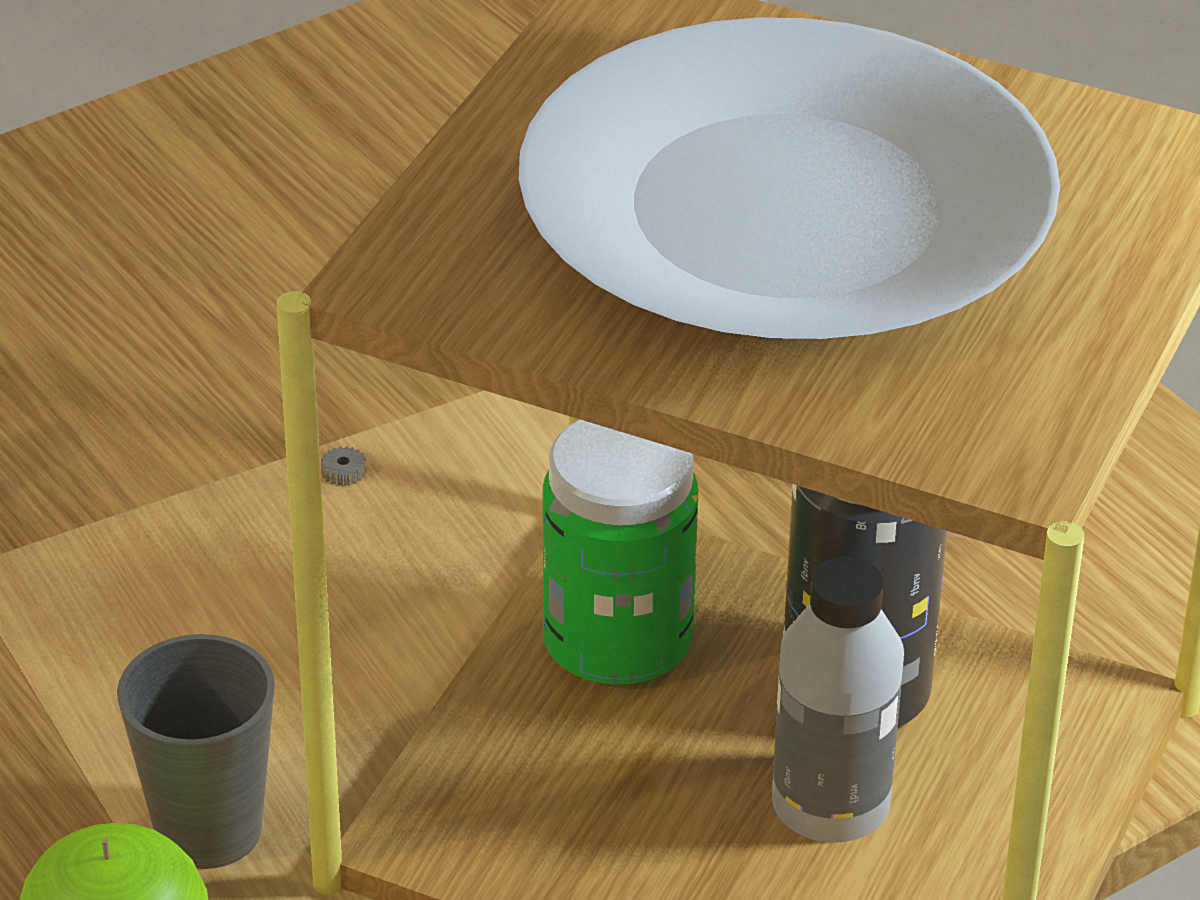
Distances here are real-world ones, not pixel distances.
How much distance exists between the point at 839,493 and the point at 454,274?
17.9cm

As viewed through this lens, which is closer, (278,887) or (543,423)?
(278,887)

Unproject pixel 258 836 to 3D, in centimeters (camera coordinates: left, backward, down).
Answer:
(15.0, -156.7, 17.0)

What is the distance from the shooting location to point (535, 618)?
5.436ft

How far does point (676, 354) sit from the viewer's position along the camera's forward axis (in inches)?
51.93

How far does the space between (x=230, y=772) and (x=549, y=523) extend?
18.2 centimetres

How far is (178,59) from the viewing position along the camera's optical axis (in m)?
3.638

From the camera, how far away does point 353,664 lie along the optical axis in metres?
1.654

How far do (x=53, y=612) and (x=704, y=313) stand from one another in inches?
19.24

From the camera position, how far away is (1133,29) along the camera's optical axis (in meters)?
3.696

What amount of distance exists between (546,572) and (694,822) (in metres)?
0.133

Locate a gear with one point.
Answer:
(343, 466)

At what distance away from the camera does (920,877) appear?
1537 mm

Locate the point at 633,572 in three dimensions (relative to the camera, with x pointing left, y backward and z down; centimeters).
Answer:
(-1.5, -157.1, 5.4)

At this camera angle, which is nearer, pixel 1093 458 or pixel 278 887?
pixel 1093 458

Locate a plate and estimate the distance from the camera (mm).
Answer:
(789, 178), 1396 mm

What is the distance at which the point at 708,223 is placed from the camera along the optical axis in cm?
137.3

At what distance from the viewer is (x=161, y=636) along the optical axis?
1667 mm

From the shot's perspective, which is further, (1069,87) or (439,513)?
(439,513)
